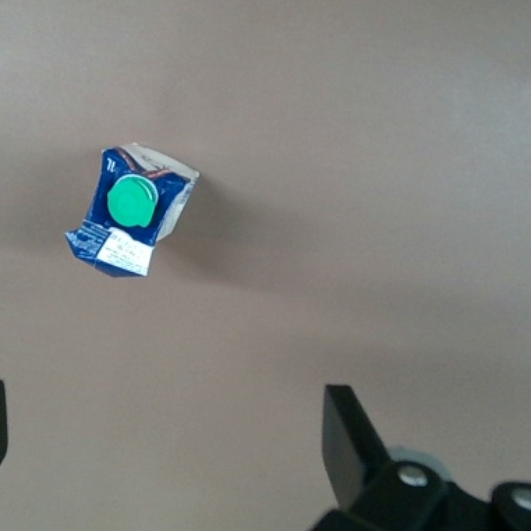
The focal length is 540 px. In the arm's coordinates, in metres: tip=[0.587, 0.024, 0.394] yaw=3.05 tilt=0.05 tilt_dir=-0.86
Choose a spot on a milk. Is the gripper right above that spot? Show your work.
Milk: at (130, 211)
Where the gripper would land: (205, 228)
Gap right in the image ≈ -0.043 m
Gap up in the image ≈ 0.039 m
Image right, in the arm's axes = (cos(yaw), sin(yaw)) = (cos(3.05), sin(3.05)) = (-0.996, 0.091)
Image up, in the arm's axes = (-sin(yaw), cos(yaw)) = (-0.091, -0.996)
Move = gap right * image right + gap up * image up = -0.043 * (-0.996, 0.091) + 0.039 * (-0.091, -0.996) = (0.039, -0.043) m
Target = tip + move = (0.587, 0.024) + (0.039, -0.043) = (0.626, -0.019) m
Length of the move = sqrt(0.039^2 + (-0.043)^2) = 0.058 m
Lined up (within 0.02 m)? 0.058 >= 0.02, so no
